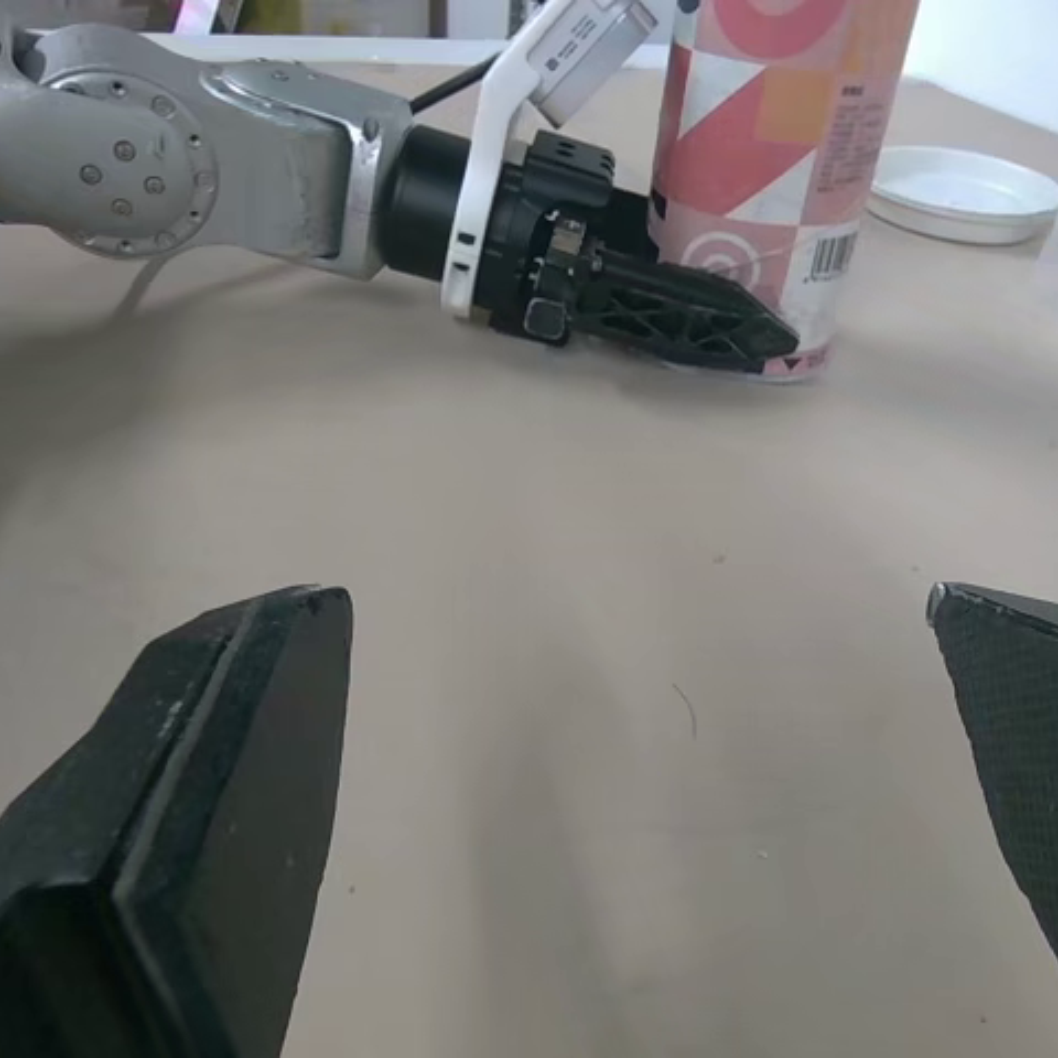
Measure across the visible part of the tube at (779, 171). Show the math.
True size: about 6.2 cm
Opposite edges: (657, 140), (864, 193)
Size in the image = sqrt((864 - 657)^2 + (193 - 140)^2) = 214 px
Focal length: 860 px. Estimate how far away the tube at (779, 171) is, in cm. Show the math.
Depth = focal length * true size / size in the image = 860 * 6.2 / 214 = 24.9 cm
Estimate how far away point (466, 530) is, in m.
0.206
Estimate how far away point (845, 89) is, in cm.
22.3
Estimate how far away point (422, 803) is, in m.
0.146
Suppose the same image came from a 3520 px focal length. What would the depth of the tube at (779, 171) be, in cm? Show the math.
Depth = focal length * true size / size in the image = 3520 * 6.2 / 214 = 102.0 cm
